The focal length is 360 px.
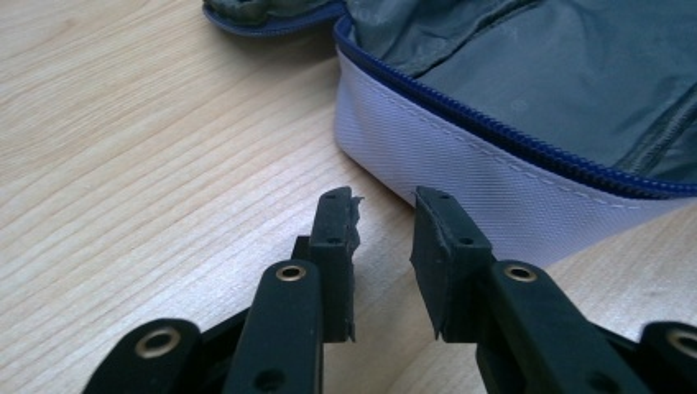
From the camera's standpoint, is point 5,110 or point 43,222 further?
point 5,110

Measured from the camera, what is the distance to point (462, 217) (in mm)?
80

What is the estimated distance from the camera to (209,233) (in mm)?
123

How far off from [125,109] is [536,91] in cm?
17.8

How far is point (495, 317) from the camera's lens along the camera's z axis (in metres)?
0.064

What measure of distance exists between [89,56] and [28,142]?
5.5 centimetres

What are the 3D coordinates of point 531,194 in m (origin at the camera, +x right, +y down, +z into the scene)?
(0.041, -0.001, 0.080)

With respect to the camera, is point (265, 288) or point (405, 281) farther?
point (405, 281)

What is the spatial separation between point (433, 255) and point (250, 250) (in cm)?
6.6

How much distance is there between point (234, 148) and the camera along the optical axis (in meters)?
0.143

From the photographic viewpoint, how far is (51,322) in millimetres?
108

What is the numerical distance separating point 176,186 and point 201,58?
0.247 ft

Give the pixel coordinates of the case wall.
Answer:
(493, 173)

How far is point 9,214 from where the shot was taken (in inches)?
5.01

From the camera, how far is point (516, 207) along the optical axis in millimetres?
83

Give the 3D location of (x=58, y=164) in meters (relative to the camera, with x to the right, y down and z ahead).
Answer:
(-0.114, -0.013, 0.139)

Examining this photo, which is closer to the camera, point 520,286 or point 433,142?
point 520,286

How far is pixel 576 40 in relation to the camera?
167 mm
